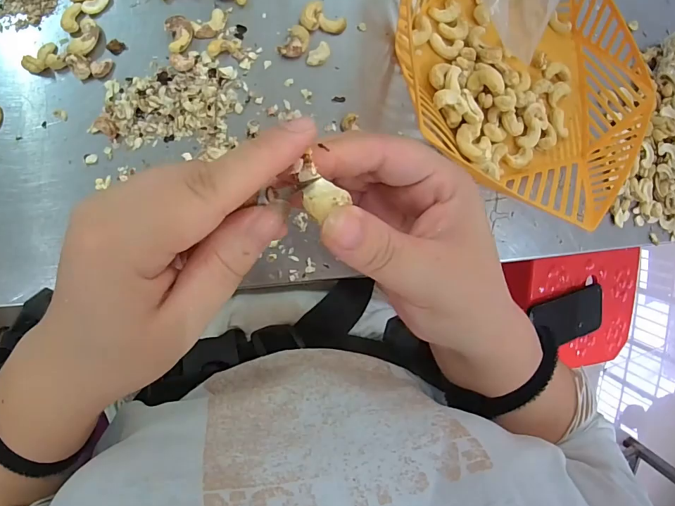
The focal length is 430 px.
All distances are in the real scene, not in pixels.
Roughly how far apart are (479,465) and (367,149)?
0.130 meters

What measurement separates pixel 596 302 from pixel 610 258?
0.085m

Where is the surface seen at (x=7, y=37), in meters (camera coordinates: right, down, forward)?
(-0.245, -0.175, 0.232)

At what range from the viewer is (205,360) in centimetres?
26.0

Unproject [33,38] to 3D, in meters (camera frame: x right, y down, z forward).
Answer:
(-0.220, -0.169, 0.237)

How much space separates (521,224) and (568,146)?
3.45 inches

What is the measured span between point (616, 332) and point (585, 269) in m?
0.166

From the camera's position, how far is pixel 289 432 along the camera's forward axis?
0.177m

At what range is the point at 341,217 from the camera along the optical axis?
13.5 cm

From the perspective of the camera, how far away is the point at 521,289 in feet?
2.009

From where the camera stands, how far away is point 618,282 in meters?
0.666

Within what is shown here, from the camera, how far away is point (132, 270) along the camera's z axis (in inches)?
4.72

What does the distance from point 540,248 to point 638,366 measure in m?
8.783

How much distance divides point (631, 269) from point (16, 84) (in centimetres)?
91.5

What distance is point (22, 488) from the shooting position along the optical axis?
0.514ft

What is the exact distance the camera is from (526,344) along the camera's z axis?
20.3 centimetres

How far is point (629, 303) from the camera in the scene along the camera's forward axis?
68.6 cm

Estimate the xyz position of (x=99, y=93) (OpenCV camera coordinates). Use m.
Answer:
(-0.163, -0.116, 0.257)
